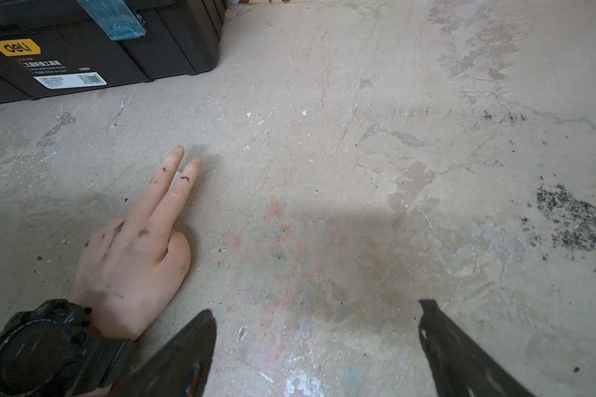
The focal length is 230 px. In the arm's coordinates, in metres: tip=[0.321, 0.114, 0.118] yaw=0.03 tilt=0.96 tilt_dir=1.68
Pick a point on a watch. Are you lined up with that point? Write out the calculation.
Watch: at (52, 357)
Spot straight below the gripper: (332, 323)
Error right in the picture: about -0.163 m
Error up in the picture: about -0.018 m
Picture right, in the arm's axes = (cos(yaw), sin(yaw)) = (cos(0.03), sin(0.03)) = (1.000, 0.030)
Picture up, in the arm's axes = (-sin(yaw), cos(yaw)) = (-0.030, 1.000)
Move = error right * picture right + error up * picture up = -0.163 * (1.000, 0.030) + (-0.018) * (-0.030, 1.000) = (-0.162, -0.023) m
Goal = tip + move = (0.321, 0.114) + (-0.162, -0.023) = (0.159, 0.091) m
Distance to move = sqrt((-0.162)^2 + (-0.023)^2) = 0.164 m
Lined up (within 0.02 m)? 0.164 >= 0.02, so no
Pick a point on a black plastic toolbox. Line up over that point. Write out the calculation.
Black plastic toolbox: at (54, 54)
Spot straight below the gripper: (332, 323)
Error right in the picture: about -0.340 m
Error up in the picture: about 0.276 m
Picture right, in the arm's axes = (cos(yaw), sin(yaw)) = (cos(0.03), sin(0.03)) = (1.000, 0.030)
Picture up, in the arm's axes = (-sin(yaw), cos(yaw)) = (-0.030, 1.000)
Move = error right * picture right + error up * picture up = -0.340 * (1.000, 0.030) + 0.276 * (-0.030, 1.000) = (-0.348, 0.266) m
Goal = tip + move = (0.321, 0.114) + (-0.348, 0.266) = (-0.027, 0.380) m
Distance to move = sqrt((-0.348)^2 + 0.266^2) = 0.438 m
Already lined up (within 0.02 m)? 0.438 >= 0.02, so no
